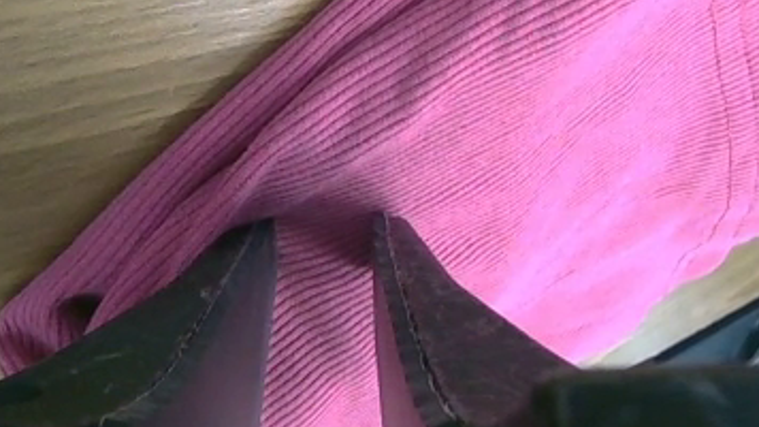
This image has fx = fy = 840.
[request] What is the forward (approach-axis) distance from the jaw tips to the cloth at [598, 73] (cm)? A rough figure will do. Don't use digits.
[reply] Three centimetres.
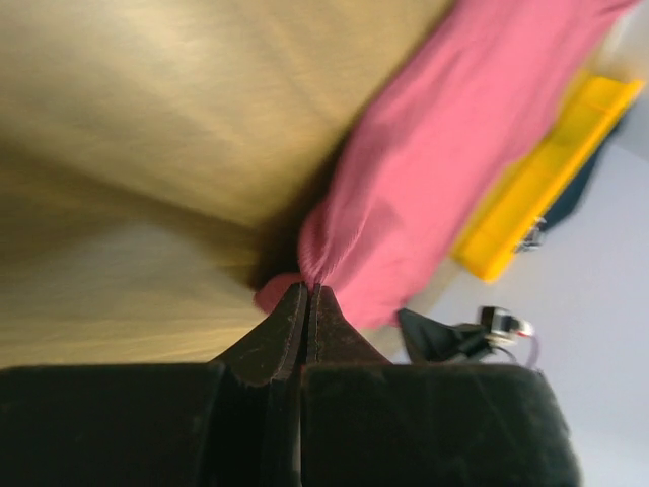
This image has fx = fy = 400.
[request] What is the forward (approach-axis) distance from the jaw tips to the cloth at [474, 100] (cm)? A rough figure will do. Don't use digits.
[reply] Fifteen centimetres.
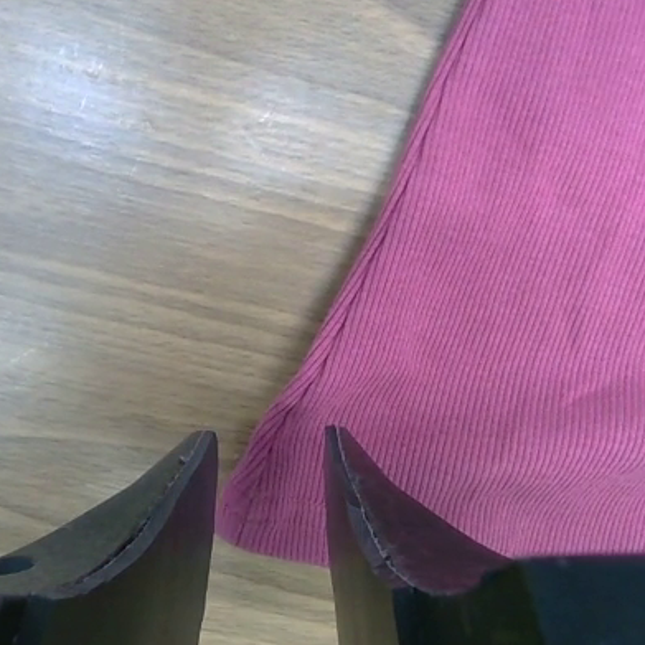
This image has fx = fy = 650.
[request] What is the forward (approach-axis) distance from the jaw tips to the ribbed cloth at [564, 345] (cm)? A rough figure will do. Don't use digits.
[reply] Three centimetres.
